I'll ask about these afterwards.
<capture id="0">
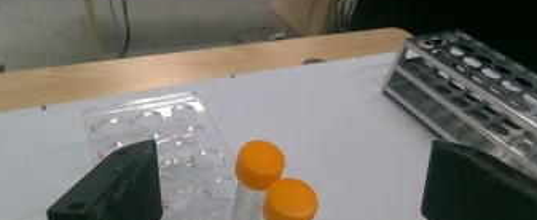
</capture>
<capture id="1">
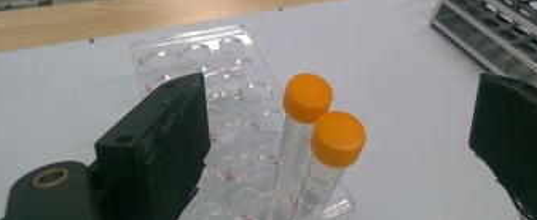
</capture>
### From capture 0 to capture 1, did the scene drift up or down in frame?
up

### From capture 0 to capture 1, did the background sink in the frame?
no

